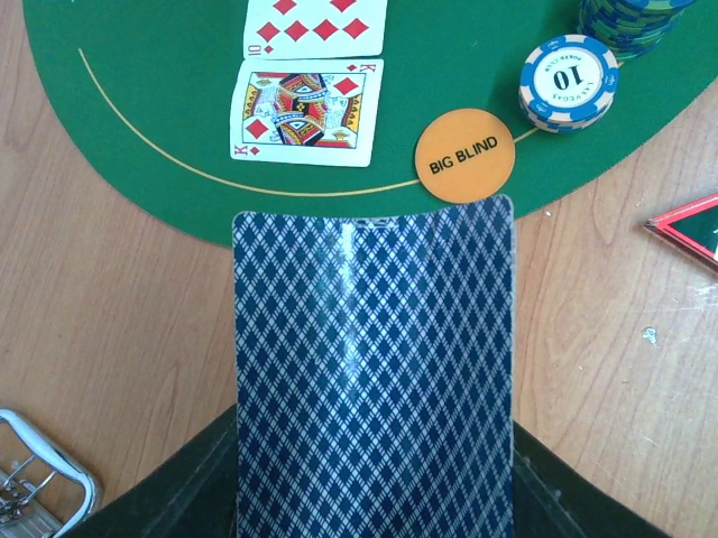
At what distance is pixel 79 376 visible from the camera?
0.893 ft

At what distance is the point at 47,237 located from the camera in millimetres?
289

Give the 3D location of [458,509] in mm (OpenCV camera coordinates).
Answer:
(17, 40, 73)

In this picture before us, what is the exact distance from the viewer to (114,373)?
26.6 cm

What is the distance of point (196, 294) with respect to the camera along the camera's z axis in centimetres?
25.6

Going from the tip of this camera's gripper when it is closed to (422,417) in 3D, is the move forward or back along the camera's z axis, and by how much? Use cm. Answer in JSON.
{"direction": "back", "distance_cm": 1.7}

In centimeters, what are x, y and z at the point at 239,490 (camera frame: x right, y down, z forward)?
(-2.0, 3.9, 7.6)

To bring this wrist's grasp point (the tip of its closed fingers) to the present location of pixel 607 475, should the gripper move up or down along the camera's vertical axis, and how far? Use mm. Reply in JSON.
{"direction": "down", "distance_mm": 57}

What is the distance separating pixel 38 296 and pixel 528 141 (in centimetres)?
31.3

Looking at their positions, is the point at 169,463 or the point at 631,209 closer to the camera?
the point at 169,463

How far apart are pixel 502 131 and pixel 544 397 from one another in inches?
5.10

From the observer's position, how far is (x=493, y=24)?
0.225 meters

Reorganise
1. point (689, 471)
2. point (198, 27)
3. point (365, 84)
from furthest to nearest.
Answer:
point (198, 27), point (365, 84), point (689, 471)

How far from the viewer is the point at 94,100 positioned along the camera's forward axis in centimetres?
28.7

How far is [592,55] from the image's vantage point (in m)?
0.188

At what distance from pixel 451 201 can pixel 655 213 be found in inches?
3.65

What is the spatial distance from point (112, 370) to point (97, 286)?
2.12 inches

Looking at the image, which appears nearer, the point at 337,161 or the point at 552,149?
the point at 552,149

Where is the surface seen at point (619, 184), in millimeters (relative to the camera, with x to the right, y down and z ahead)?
(124, -40, 205)

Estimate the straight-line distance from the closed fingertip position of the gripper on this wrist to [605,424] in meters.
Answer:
0.155

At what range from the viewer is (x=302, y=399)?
80mm

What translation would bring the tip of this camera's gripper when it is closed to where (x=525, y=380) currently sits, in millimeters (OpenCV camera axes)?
(79, 17, 112)

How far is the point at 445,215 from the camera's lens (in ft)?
0.250

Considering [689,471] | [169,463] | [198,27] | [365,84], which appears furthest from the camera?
[198,27]

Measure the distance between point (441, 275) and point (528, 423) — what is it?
6.36 inches

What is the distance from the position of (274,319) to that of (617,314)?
0.182m

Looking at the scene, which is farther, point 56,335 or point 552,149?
point 56,335
